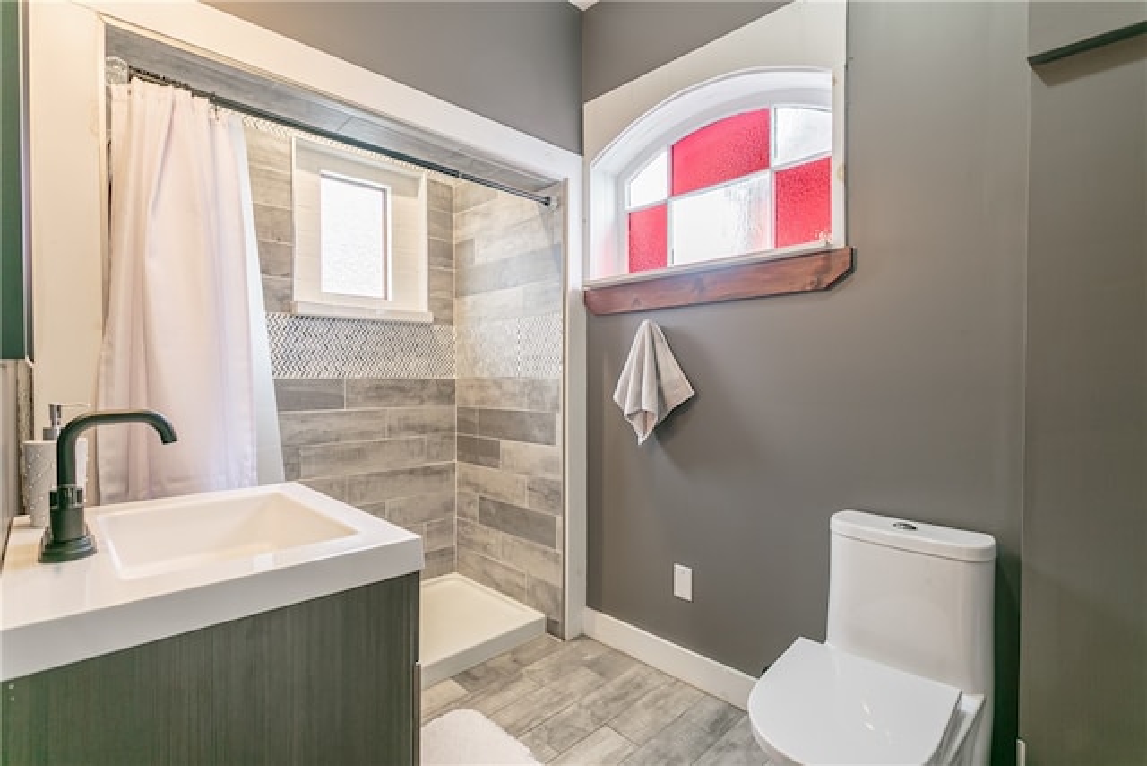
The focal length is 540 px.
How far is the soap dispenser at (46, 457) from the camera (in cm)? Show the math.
Edges: (49, 405), (49, 513)
Actual span ≈ 21.1 cm
Span in pixels = 513 − 405 = 108 px
Distance = focal length × actual span / span in pixels = 540 × 21.1 / 108 = 105.5 cm
